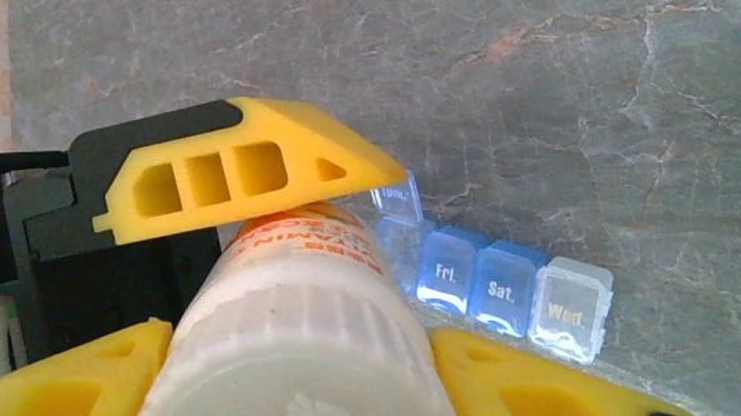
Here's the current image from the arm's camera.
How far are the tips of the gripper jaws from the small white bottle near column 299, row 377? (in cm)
approximately 3.1 centimetres
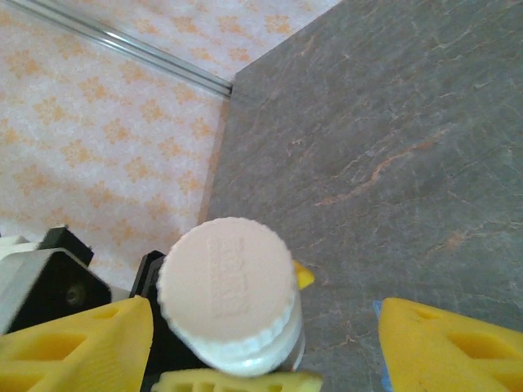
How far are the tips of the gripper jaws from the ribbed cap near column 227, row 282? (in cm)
approximately 1.4 centimetres
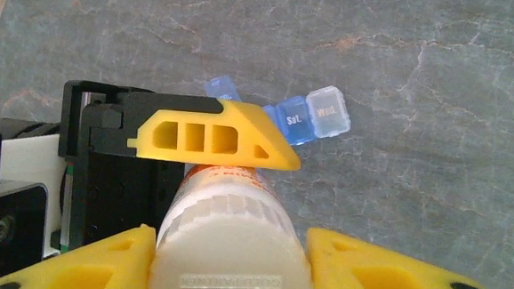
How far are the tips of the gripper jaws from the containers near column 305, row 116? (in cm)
approximately 21.6 centimetres
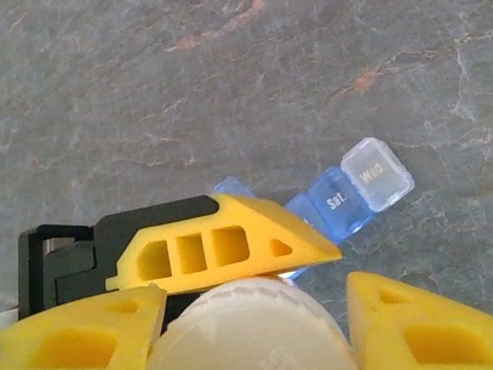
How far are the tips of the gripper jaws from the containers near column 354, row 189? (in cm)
approximately 20.2 centimetres
